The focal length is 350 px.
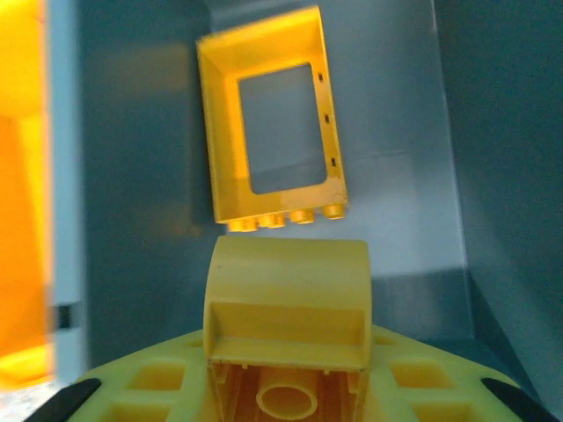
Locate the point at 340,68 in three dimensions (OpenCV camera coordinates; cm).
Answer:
(3.3, -8.3, 19.4)

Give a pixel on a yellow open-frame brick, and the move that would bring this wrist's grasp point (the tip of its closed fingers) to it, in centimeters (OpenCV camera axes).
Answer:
[274,141], offset (-0.6, -7.6, 10.3)

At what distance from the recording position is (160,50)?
5.50 inches

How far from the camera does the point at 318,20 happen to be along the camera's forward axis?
0.541 feet

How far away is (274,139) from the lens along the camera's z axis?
0.643 ft

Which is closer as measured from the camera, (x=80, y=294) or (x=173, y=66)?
(x=80, y=294)

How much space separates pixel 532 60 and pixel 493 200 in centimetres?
5.4

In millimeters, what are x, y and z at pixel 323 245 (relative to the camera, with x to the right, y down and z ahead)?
(9, 7, 73)

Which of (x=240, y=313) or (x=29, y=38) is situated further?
(x=29, y=38)

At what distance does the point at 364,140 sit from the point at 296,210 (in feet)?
0.196

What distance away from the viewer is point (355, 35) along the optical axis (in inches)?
7.63

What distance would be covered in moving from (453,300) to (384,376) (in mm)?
132

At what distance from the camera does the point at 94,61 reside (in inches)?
3.97

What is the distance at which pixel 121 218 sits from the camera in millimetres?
108

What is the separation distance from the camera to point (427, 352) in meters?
0.072

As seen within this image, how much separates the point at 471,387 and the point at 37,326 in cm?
24.3

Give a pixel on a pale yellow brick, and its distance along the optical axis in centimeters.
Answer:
[289, 291], 6.7 centimeters

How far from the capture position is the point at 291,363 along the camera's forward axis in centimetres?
6.5

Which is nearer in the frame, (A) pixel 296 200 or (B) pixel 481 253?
(B) pixel 481 253
